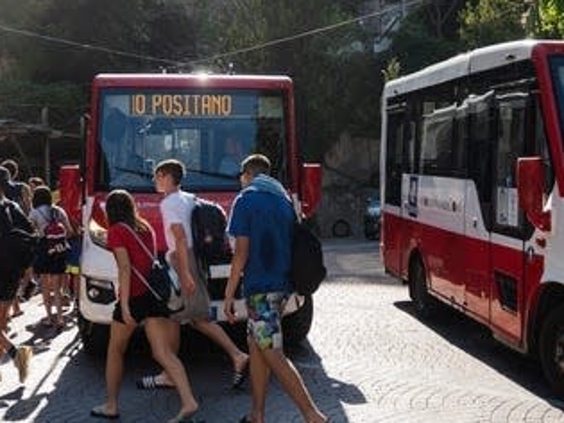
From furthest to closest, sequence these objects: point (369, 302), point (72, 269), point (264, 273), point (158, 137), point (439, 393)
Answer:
point (369, 302), point (72, 269), point (158, 137), point (439, 393), point (264, 273)

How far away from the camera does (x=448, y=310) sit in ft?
34.2

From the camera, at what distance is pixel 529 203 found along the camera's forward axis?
6454mm

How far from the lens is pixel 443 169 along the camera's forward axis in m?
9.09

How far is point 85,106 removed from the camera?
109 feet

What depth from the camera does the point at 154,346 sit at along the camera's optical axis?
602cm

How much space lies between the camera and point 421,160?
1000 cm

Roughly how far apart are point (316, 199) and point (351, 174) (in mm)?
32103

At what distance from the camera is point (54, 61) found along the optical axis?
117ft

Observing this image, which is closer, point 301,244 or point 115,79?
point 301,244

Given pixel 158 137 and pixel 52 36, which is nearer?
pixel 158 137

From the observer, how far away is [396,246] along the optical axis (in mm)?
11425

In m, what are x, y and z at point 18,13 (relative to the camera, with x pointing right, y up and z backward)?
(-10.77, 8.13, -35.04)

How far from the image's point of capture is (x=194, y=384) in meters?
7.11

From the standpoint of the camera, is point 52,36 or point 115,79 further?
point 52,36

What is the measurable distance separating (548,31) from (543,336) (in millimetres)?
10265

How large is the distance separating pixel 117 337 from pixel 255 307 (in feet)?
4.07

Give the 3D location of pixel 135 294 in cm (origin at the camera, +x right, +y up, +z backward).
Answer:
(-100, -56, -591)

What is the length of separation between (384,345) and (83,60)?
29.9 meters

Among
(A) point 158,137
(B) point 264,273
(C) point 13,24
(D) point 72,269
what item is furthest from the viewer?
(C) point 13,24

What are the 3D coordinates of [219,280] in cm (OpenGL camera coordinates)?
(-54, -60, -754)

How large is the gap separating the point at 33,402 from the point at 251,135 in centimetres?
336

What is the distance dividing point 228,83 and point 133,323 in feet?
11.4
